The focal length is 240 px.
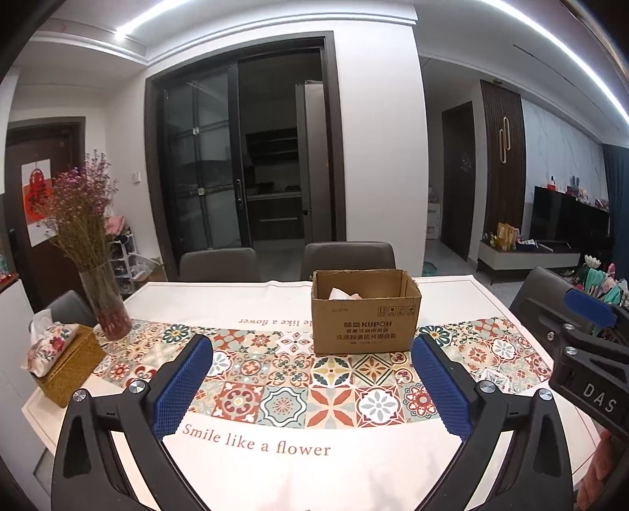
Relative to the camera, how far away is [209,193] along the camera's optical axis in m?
1.703

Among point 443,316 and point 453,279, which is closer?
point 443,316

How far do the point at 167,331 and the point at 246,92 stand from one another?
3.332m

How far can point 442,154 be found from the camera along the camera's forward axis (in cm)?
307.3

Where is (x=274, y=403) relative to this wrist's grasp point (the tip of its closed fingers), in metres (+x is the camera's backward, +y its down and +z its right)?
(-0.280, 0.227, -0.071)

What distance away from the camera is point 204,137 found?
1.524 metres

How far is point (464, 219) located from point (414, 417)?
123.39 inches

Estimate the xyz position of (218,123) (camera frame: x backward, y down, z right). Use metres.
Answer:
(-1.477, -1.073, -0.693)

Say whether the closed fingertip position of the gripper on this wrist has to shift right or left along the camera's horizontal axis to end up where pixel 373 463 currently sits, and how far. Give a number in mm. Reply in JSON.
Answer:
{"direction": "right", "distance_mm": 97}

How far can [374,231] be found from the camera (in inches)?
63.89

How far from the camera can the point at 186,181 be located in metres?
1.671

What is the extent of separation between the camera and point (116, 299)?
0.569 metres

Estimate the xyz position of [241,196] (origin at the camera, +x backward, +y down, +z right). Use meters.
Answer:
(-1.672, -0.519, -0.518)

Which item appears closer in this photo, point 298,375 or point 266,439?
point 266,439

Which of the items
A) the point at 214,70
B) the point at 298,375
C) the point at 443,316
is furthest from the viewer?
the point at 214,70

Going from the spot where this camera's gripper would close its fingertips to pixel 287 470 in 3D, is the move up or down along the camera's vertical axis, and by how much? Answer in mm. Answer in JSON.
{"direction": "down", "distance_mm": 283}

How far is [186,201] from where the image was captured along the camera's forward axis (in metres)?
1.738

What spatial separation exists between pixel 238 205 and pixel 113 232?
1.148 m

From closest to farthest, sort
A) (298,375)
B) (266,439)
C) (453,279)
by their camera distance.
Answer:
(266,439)
(298,375)
(453,279)

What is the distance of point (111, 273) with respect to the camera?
1.824 ft

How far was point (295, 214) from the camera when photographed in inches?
140.48

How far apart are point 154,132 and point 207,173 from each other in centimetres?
65.7

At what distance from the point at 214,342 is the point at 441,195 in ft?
12.559

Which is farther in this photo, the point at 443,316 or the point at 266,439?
the point at 443,316

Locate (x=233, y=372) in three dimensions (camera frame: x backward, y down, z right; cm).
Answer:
(-48.9, 23.5, -17.6)

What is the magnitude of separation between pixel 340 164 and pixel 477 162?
2.003 meters

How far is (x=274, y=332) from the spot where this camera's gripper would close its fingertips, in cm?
52.1
